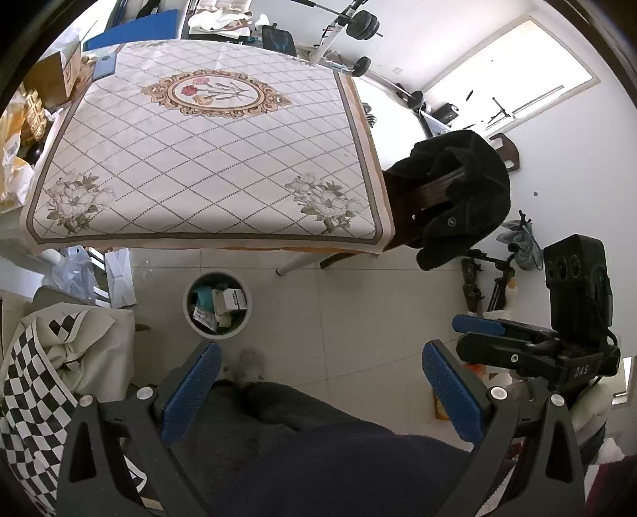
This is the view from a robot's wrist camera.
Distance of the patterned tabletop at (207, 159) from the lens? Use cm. 41.4 centimetres
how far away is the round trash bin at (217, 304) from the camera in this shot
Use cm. 81.9 centimetres
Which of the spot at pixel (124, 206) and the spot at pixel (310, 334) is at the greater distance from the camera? The spot at pixel (310, 334)
